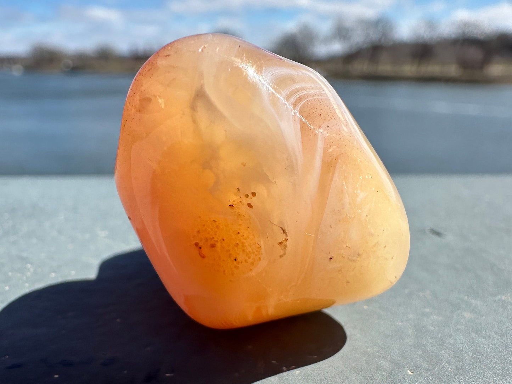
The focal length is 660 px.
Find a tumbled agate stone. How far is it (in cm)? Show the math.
Pixel: (254, 185)
Edge pixels: (141, 68), (363, 298)
Apparent size = √((363 - 141)² + (298 - 68)²) = 320 px
True size ≈ 2.9 cm
Depth = focal length × true size / apparent size = 660 × 2.9 / 320 = 6.0 cm
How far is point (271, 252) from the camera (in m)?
0.060
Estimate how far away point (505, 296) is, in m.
0.072
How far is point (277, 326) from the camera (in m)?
0.065
